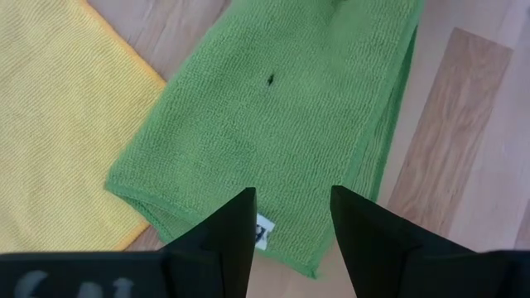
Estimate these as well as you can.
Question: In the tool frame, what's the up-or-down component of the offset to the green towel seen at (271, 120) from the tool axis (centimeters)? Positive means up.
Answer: +1.2

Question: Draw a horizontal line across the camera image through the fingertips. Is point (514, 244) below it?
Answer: yes

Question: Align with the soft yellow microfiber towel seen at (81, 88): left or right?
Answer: left

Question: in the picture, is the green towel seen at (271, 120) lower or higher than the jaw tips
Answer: higher

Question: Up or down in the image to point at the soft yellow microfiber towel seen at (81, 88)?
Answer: up

